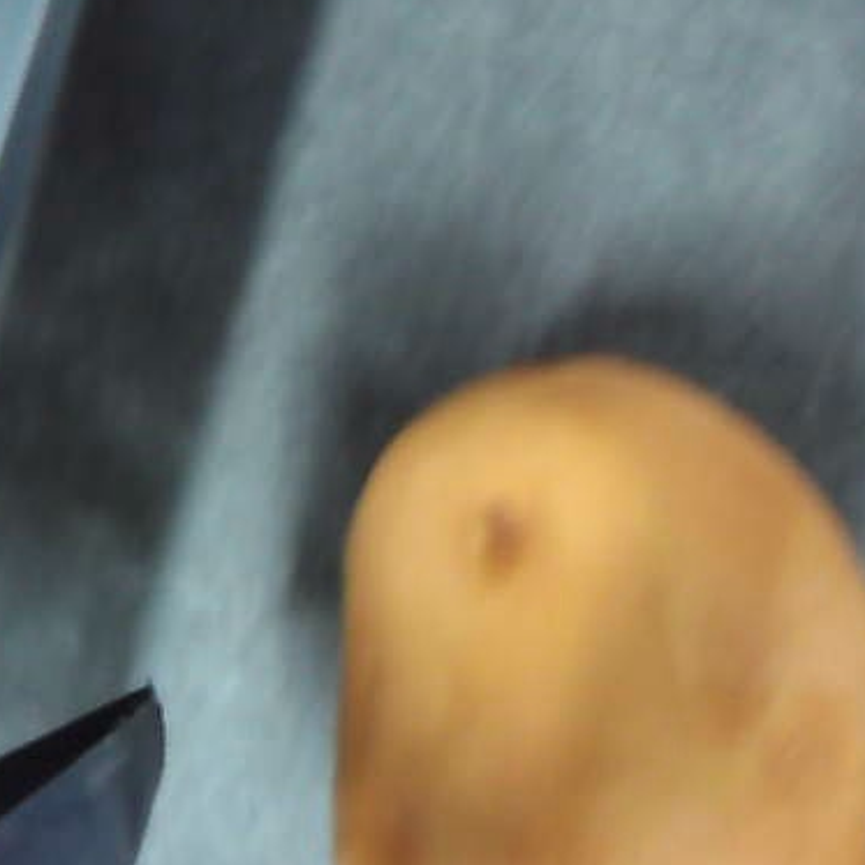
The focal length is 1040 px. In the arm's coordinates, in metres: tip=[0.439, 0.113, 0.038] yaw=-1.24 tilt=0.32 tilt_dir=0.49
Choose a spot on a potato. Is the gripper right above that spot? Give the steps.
Potato: pixel (623, 743)
Where the gripper would land: (540, 716)
Offset right in the picture ≈ 0.010 m
Offset up in the picture ≈ 0.007 m, ignoring height (the point only appears below the landing spot because of the viewpoint)
Picture right, in the arm's axes = (cos(yaw), sin(yaw)) = (cos(-1.24), sin(-1.24)) = (0.325, -0.946)
Picture up, in the arm's axes = (-sin(yaw), cos(yaw)) = (0.946, 0.325)
Move = offset right * picture right + offset up * picture up = 0.010 * (0.325, -0.946) + 0.007 * (0.946, 0.325) = (0.010, -0.007) m
Goal = tip + move = (0.439, 0.113) + (0.010, -0.007) = (0.449, 0.106) m
Length of the move = sqrt(0.010^2 + (-0.007)^2) = 0.012 m
Lined up (within 0.02 m)? 0.012 < 0.02, so yes
